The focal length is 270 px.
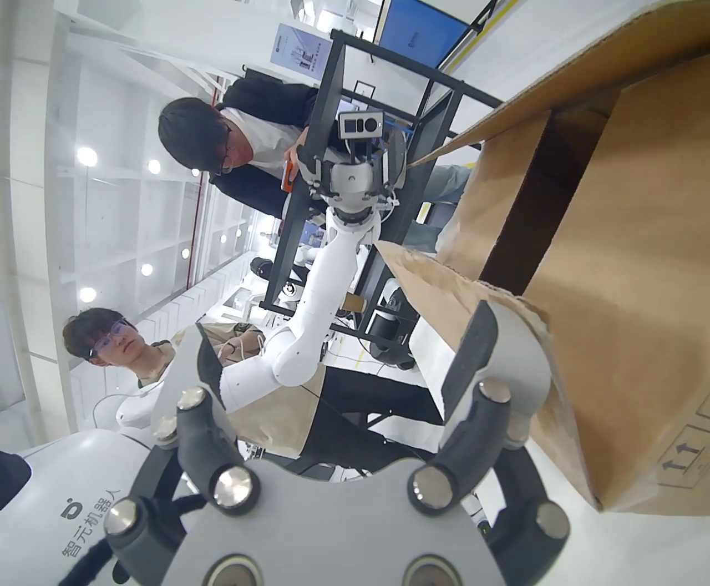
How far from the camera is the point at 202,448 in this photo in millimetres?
67

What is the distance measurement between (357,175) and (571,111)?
0.760 ft

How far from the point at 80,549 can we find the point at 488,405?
41.6cm

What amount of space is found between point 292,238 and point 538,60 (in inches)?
73.45

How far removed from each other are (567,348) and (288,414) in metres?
0.873

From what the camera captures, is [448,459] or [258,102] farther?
[258,102]

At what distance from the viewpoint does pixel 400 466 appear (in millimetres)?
62

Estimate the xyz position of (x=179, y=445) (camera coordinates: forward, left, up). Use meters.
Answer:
(0.070, 0.045, -0.039)

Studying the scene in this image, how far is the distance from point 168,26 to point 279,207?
4.008 metres

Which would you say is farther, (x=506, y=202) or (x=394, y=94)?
(x=394, y=94)

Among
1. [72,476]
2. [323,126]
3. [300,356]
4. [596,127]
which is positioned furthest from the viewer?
[323,126]

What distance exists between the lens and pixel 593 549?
0.729 feet

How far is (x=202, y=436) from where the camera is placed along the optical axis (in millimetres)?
70

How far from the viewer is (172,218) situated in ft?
14.385

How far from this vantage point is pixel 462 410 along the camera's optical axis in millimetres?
74

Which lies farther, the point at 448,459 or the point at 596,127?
the point at 596,127

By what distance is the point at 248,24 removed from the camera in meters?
2.770

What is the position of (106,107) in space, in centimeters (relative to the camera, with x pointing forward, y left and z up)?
(308.6, 305.7, 242.4)

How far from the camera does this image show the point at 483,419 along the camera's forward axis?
0.225 ft

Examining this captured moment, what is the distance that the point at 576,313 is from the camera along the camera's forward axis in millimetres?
154

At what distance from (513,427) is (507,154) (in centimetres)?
28.2

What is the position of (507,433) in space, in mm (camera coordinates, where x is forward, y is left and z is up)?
(74, -46, -39)

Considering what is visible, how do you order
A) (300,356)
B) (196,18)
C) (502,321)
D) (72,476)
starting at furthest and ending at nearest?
(196,18) → (300,356) → (72,476) → (502,321)
